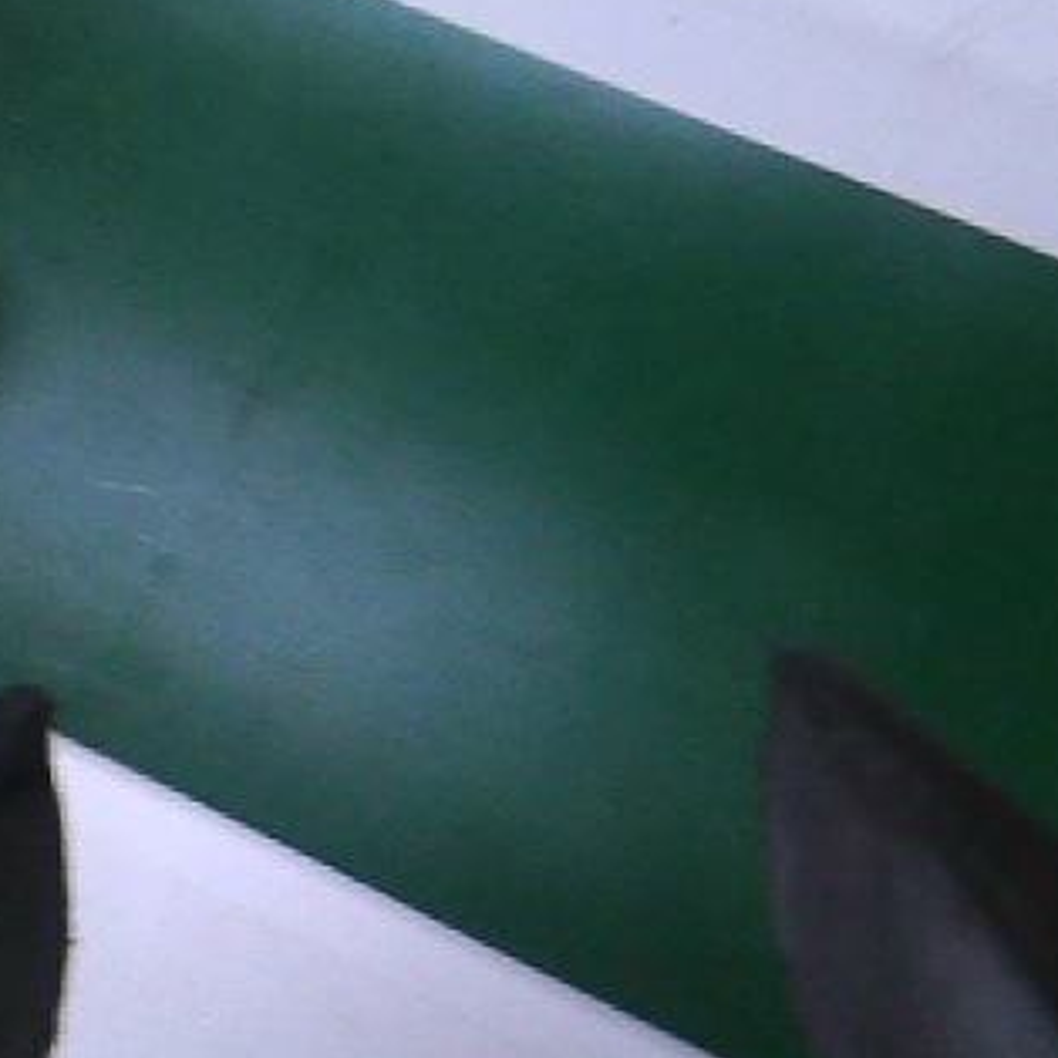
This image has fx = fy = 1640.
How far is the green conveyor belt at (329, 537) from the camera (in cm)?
29.5
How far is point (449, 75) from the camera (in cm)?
30.9
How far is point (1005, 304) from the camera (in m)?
0.293
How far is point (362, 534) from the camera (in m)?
0.286
